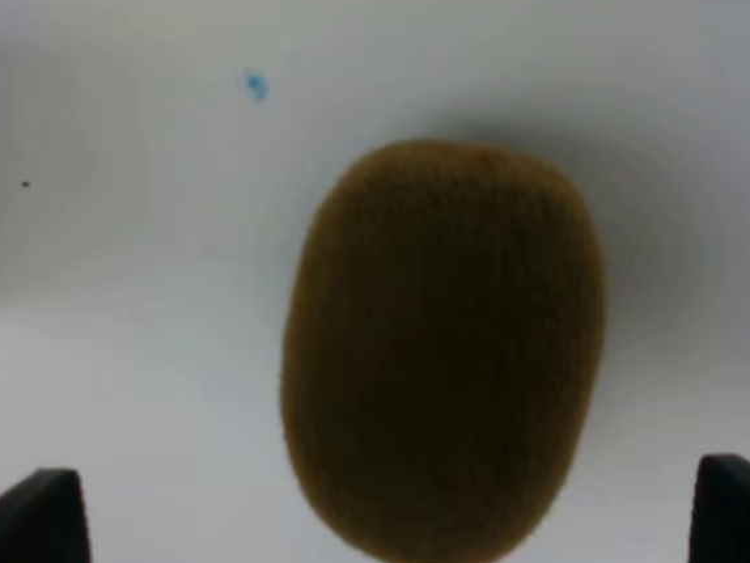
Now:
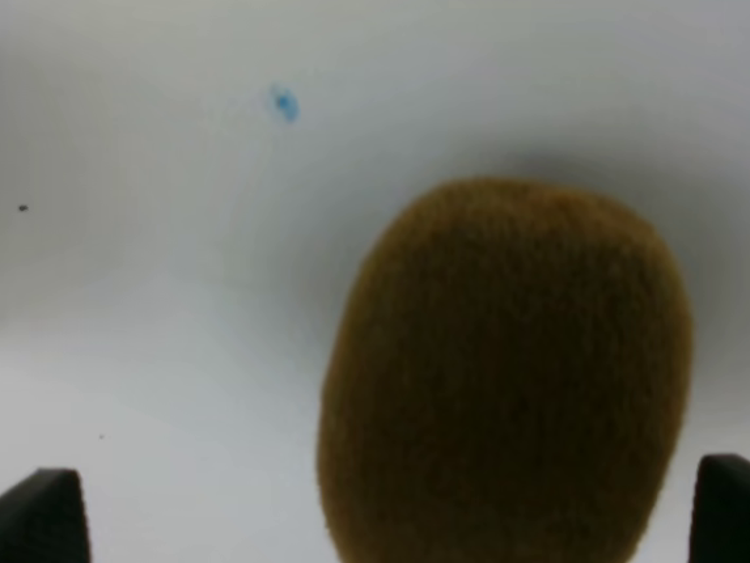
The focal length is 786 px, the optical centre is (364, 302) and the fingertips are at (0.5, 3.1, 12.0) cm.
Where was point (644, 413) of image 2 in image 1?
[551, 337]
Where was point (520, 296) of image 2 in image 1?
[442, 235]
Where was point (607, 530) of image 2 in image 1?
[529, 450]
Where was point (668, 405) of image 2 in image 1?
[578, 333]
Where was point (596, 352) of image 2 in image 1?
[505, 281]
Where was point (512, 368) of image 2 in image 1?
[436, 299]
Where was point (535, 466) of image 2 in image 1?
[460, 389]
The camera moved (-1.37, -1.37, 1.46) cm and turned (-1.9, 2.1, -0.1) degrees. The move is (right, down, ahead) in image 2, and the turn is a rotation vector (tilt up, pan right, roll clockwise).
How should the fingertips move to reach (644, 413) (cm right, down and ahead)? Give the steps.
Match in image 1: (551, 337)
Lens distortion: small
Corrected for the turn = (551, 337) rotated by (1.9, -2.1, 0.1) degrees = (521, 311)
Shift in x = 521 - 644 = -123 px
Pixels from centre = 521 - 364 = 157 px
Depth = (focal length * move right - pixels from centre * move ahead) / shift = (786 * (-1.37) - 157 * 1.46) / (-123) = (-1076.82 - 229.22) / (-123) = -1306.04 / (-123) = 10.6 cm
Right of the camera = (x - centre x) * depth / focal length = (644 - 364) * 10.6 / 786 = 3.8 cm
Down from the camera = (y - centre y) * depth / focal length = (413 - 302) * 10.6 / 786 = 1.5 cm
Offset = (right, down, depth) - fingertips = (3.8, 1.5, 10.6) - (0.5, 3.1, 12.0) = (3.3, -1.6, -1.4) cm
Between the fingers? no
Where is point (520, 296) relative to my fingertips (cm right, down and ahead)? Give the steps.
Match in image 1: (442, 235)
Lens distortion: small
Corrected for the turn = (442, 235) rotated by (1.9, -2.1, 0.1) degrees = (413, 209)
Shift in x = 413 - 520 = -107 px
Pixels from centre = 413 - 364 = 49 px
Depth = (focal length * move right - pixels from centre * move ahead) / shift = (786 * (-1.37) - 49 * 1.46) / (-107) = (-1076.82 - 71.54) / (-107) = -1148.36 / (-107) = 10.7 cm
Right of the camera = (x - centre x) * depth / focal length = (520 - 364) * 10.7 / 786 = 2.1 cm
Down from the camera = (y - centre y) * depth / focal length = (296 - 302) * 10.7 / 786 = -0.1 cm
Offset = (right, down, depth) - fingertips = (2.1, -0.1, 10.7) - (0.5, 3.1, 12.0) = (1.6, -3.2, -1.3) cm
Between the fingers? no
